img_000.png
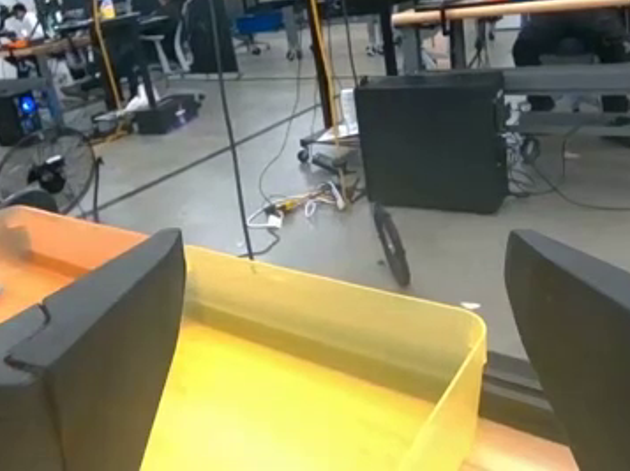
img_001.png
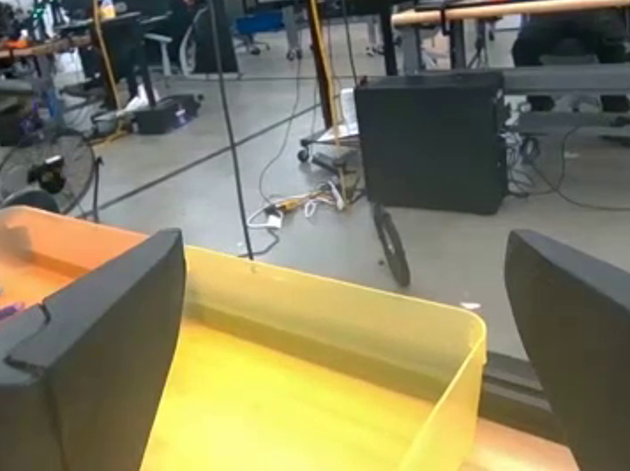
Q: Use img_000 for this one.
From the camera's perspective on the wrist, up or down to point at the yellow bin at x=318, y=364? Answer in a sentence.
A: Move down in the image.
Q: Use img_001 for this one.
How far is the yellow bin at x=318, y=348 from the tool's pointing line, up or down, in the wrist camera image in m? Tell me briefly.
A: Should be 0.200 m down.
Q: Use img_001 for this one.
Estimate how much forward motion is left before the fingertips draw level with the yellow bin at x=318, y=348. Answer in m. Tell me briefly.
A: Around 0.220 m forward.
